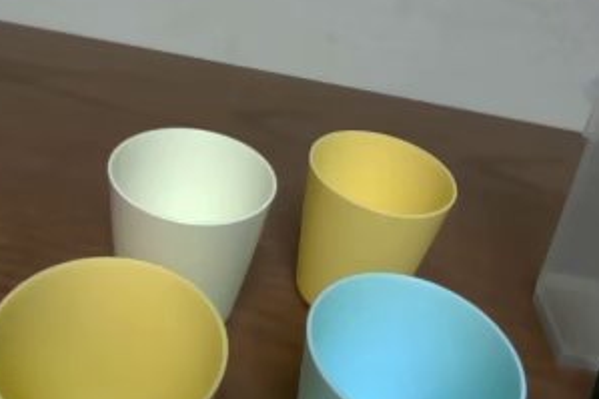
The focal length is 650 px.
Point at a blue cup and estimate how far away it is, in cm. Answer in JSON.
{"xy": [411, 381], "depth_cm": 27.2}
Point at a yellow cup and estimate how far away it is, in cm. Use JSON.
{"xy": [367, 179], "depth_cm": 35.9}
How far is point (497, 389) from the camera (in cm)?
23.6
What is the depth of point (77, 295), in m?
0.24
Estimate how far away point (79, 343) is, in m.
0.25
